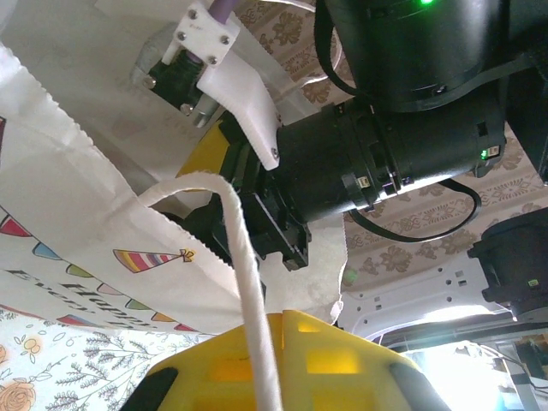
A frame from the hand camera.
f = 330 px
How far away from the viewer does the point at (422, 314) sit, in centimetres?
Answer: 39.2 centimetres
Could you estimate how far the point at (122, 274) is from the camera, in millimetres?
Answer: 127 millimetres
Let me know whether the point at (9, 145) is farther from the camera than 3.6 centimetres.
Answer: yes
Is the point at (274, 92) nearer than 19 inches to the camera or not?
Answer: yes
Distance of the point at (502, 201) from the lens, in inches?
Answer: 25.3 inches
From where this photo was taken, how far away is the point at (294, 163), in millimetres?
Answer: 167 millimetres
